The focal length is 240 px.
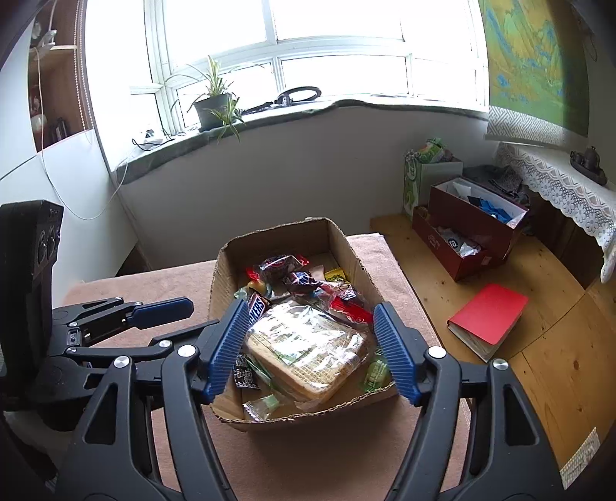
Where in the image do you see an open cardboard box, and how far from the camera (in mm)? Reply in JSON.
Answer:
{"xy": [277, 241], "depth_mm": 359}

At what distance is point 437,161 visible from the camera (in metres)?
0.698

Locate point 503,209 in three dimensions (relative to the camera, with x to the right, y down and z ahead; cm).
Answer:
(62.9, -11.1, 57.5)

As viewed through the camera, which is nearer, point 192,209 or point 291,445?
point 291,445

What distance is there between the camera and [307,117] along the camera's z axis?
0.672m

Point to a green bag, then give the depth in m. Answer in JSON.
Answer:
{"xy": [419, 174], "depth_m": 0.719}

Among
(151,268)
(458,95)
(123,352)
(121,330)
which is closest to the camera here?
(123,352)

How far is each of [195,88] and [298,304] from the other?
1.550m

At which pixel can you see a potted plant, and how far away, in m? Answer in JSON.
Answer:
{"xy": [211, 104], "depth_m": 0.643}

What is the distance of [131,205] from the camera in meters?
0.736

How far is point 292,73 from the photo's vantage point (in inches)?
46.81

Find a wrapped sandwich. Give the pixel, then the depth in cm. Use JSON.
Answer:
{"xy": [303, 347], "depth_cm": 21.2}

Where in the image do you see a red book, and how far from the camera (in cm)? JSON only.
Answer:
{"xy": [486, 320], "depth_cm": 42.8}

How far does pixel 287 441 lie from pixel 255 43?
1652 millimetres

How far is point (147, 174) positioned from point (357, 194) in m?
0.779

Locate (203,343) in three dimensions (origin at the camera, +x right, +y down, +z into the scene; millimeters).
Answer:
(-42, 40, 82)

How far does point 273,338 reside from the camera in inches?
8.95

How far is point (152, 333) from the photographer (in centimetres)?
28.6

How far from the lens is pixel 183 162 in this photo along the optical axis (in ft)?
2.254

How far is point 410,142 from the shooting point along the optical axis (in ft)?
2.463

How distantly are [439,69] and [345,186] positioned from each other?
1.389 meters

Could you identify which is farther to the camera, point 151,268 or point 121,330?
point 151,268
